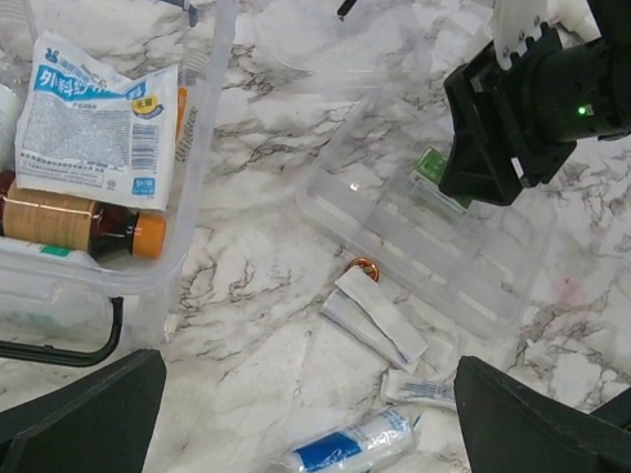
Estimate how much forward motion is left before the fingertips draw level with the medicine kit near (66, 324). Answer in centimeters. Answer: 11.6
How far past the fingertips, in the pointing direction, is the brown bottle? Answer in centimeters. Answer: 15.0
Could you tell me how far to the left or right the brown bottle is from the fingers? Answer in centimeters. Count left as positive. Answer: 16.5
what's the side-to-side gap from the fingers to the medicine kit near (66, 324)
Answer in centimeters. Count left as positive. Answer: 16.0
